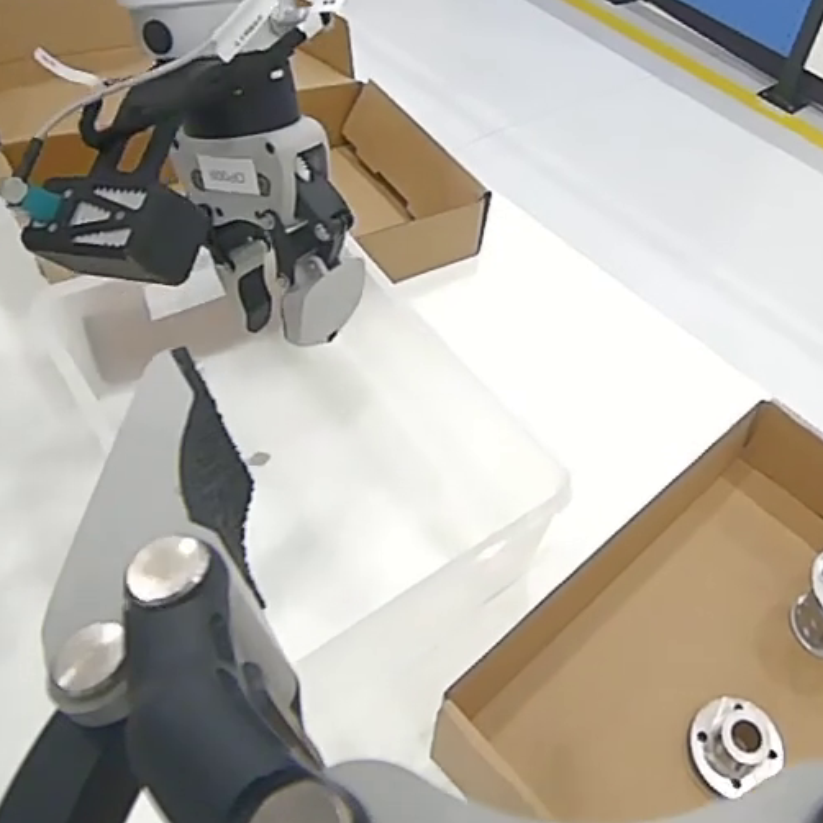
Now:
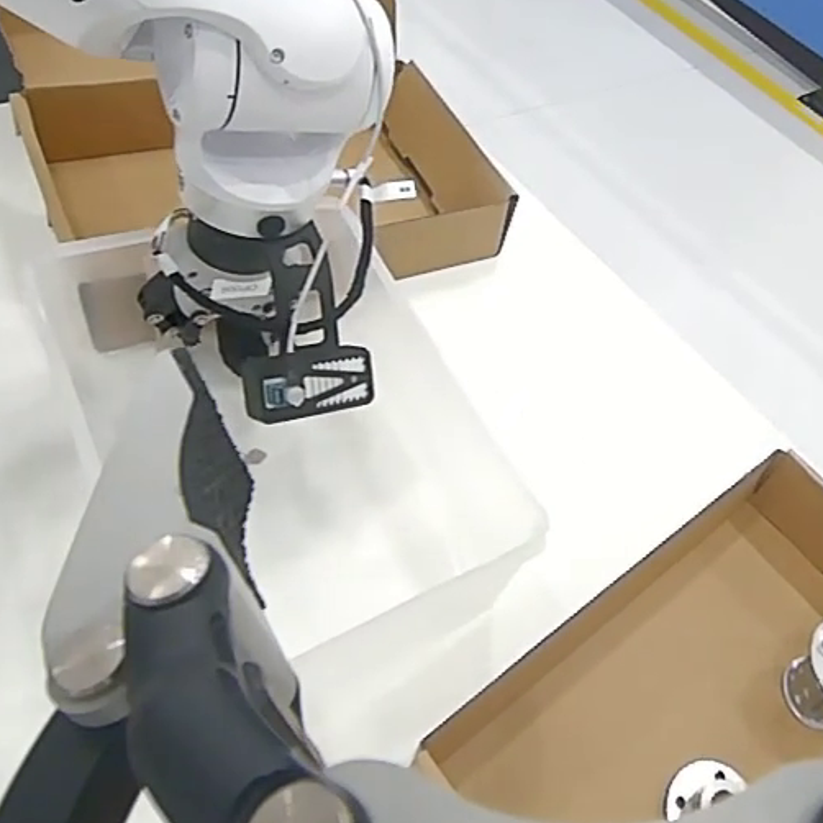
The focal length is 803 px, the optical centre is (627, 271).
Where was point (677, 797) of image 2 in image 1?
[699, 732]
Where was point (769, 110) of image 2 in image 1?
[730, 108]
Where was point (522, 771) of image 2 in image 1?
[548, 717]
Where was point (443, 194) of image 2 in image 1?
[417, 201]
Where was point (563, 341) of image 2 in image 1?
[547, 328]
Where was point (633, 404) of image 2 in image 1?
[621, 378]
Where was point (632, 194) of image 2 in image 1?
[606, 203]
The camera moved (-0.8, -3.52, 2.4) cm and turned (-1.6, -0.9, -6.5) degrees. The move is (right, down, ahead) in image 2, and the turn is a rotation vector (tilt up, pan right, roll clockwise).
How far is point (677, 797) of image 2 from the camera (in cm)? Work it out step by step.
Match in image 1: (699, 732)
Lens distortion: small
With the camera's turn undone = (699, 732) rotated by (1.6, 0.9, 6.5) degrees = (660, 709)
Shift in y = 709 - 797 = -88 px
Pixels from centre = 709 - 271 = 438 px
Depth = (focal length * move down - pixels from centre * move ahead) / shift = (803 * (-3.52) - 438 * 2.4) / (-88) = (-2826.56 - 1051.2) / (-88) = -3877.76 / (-88) = 44.1 cm
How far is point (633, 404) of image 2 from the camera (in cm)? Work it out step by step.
Match in image 1: (621, 378)
Lens distortion: small
With the camera's turn undone = (621, 378) rotated by (1.6, 0.9, 6.5) degrees = (623, 355)
Shift in y = 355 - 404 = -49 px
Pixels from centre = 355 - 271 = 84 px
Depth = (focal length * move down - pixels from centre * move ahead) / shift = (803 * (-3.52) - 84 * 2.4) / (-49) = (-2826.56 - 201.6) / (-49) = -3028.16 / (-49) = 61.8 cm
